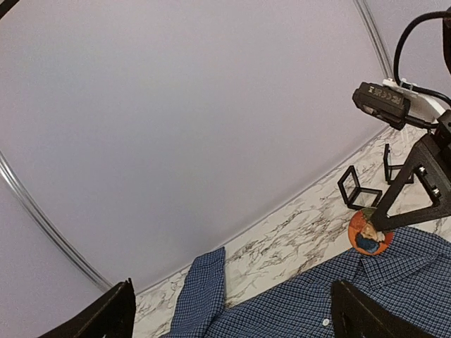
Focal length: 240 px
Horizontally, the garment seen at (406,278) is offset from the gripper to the right.
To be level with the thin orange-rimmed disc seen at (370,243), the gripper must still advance 2.7 in.
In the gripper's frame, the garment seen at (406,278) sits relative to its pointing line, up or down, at 7.8 in down.
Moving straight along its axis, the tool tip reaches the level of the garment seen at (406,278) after 5.3 in.
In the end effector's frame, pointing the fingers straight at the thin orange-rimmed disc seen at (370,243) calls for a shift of 4.6 in to the right and 1.5 in down.
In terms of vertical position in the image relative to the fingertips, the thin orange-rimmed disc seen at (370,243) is further up.
